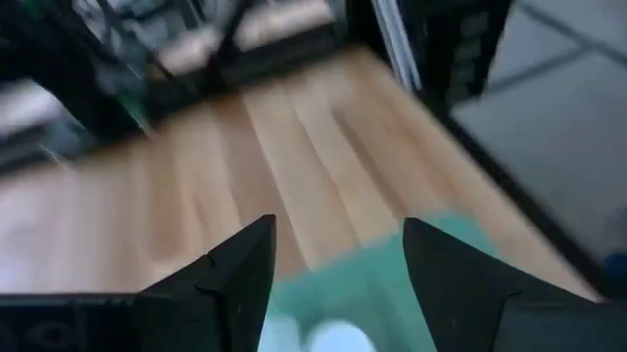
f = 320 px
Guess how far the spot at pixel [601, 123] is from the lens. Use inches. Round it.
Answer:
The camera is 56 inches from the spot at pixel [601, 123].
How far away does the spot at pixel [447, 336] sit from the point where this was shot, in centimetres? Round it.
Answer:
Depth: 8 centimetres.
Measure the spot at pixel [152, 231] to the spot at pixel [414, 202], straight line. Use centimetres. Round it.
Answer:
That's roughly 26 centimetres.
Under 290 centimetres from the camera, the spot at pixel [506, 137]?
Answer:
yes
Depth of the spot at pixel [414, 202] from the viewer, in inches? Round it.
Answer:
The spot at pixel [414, 202] sits about 11 inches away.
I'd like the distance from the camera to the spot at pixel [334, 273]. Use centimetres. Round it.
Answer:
It's 26 centimetres away.
